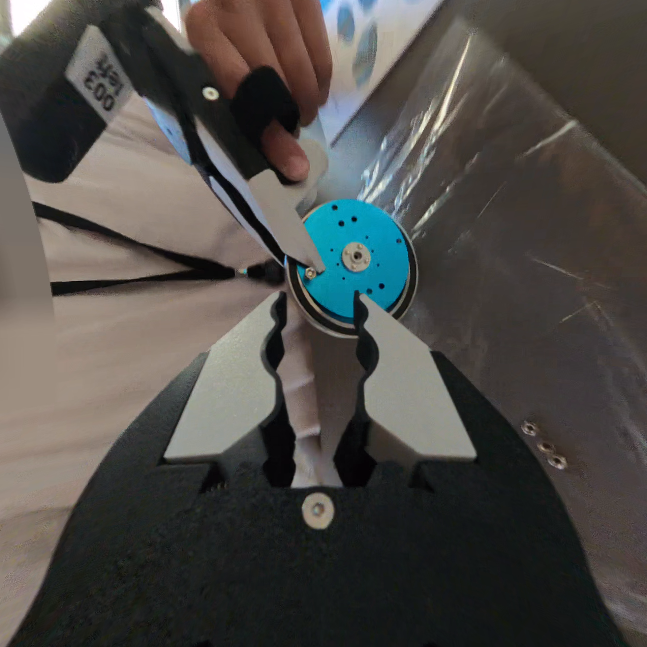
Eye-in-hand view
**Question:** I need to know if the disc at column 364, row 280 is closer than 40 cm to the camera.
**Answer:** yes

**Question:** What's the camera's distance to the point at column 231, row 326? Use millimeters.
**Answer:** I'd estimate 299 mm.

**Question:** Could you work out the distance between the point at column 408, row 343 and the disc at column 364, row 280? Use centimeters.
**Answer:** Roughly 9.2 cm in a straight line.

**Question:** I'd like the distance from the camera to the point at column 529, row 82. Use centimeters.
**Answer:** The camera is 14.2 cm from the point at column 529, row 82.

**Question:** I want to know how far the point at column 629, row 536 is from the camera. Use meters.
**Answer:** The depth is 0.124 m.

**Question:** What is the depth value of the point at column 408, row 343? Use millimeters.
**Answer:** The depth is 97 mm.

